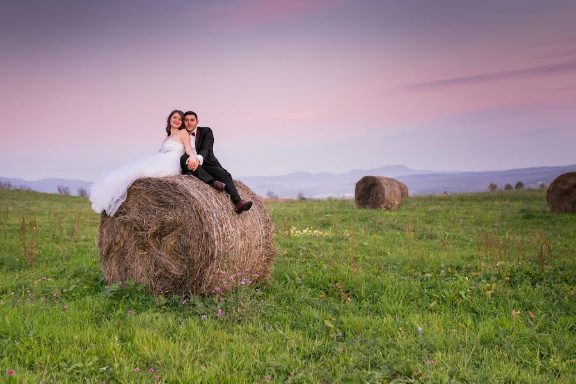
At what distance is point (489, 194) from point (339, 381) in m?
26.4

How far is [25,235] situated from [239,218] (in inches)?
335

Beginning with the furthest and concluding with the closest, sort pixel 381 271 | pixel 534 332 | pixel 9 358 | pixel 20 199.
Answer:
pixel 20 199, pixel 381 271, pixel 534 332, pixel 9 358

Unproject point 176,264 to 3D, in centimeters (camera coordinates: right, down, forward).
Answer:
(-179, 117, 652)

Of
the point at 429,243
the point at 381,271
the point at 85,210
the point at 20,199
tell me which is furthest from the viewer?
the point at 20,199

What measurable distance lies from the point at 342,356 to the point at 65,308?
153 inches

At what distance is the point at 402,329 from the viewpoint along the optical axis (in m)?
5.10

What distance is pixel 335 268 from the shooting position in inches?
303

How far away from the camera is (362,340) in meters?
4.90

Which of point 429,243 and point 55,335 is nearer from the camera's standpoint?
point 55,335

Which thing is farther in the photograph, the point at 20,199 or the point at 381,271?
the point at 20,199

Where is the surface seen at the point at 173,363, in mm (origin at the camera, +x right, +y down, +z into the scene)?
(-1206, 1797, 4234)

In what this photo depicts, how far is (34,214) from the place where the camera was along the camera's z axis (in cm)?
1764

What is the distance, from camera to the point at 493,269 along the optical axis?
7676mm

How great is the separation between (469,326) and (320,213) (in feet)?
41.3

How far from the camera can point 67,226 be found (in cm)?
1387

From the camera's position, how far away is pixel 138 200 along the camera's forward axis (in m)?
6.85

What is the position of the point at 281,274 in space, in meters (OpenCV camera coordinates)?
(-0.12, 1.53, 7.46)

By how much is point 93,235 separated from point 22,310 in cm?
718

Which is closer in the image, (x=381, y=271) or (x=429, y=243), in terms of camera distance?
(x=381, y=271)

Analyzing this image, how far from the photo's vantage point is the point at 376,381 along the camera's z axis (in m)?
4.02

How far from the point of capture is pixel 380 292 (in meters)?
6.61

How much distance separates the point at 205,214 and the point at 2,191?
32.8 meters
